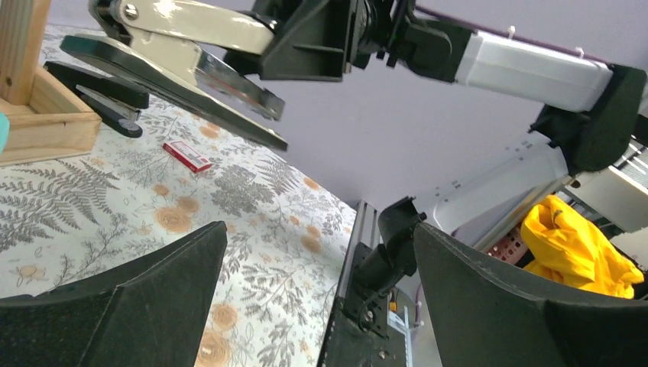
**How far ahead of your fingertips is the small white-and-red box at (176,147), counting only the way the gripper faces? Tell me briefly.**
Close to 0.302 metres.

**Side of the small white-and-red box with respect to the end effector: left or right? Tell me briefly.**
Going by the photo, left.

